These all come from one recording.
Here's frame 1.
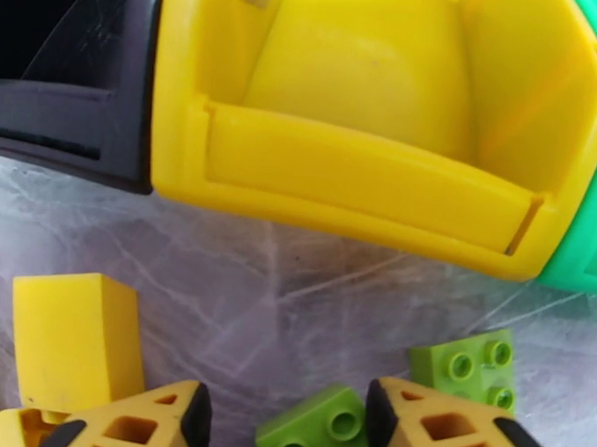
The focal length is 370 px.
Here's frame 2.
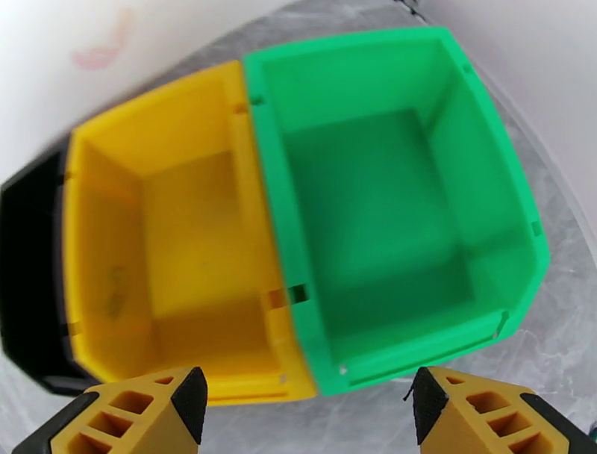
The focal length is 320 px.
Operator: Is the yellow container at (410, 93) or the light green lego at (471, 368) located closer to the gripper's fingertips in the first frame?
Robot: The light green lego.
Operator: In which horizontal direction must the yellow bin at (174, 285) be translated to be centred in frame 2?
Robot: Right.
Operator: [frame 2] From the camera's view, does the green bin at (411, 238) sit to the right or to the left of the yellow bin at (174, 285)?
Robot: Right.
